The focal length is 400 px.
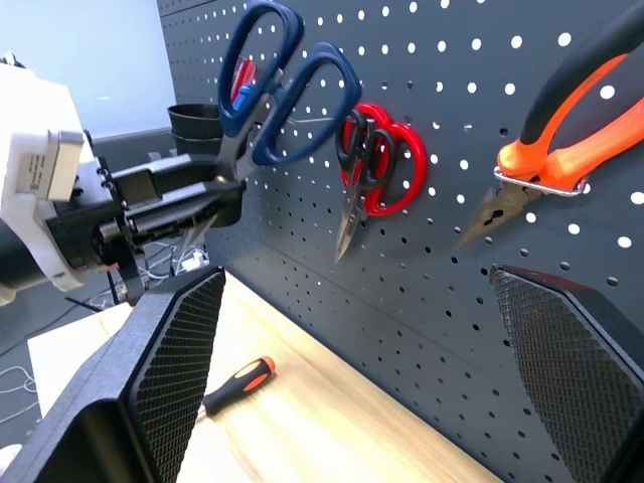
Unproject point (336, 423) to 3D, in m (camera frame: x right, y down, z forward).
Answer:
(0.019, 0.179, 0.388)

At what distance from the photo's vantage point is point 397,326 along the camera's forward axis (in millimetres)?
367

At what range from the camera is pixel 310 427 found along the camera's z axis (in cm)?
38.6

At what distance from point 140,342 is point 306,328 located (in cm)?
46.1

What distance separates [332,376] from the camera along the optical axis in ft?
1.45

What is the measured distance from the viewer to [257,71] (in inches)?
15.78

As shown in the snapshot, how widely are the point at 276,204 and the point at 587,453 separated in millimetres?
416

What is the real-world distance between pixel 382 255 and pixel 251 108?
0.18 meters

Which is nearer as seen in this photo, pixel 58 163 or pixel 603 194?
pixel 58 163

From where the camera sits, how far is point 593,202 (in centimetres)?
20.3

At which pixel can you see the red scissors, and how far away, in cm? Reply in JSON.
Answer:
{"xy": [380, 170], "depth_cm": 29.9}

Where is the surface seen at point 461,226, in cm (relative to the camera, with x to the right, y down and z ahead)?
(9.9, -1.0, 27.1)

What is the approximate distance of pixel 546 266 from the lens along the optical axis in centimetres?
23.1

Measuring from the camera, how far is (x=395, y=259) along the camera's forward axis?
335 mm

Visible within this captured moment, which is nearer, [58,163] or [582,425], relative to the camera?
[582,425]

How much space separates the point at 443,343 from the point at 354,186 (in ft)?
0.49

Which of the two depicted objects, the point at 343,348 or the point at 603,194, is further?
the point at 343,348

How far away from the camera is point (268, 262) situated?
545mm
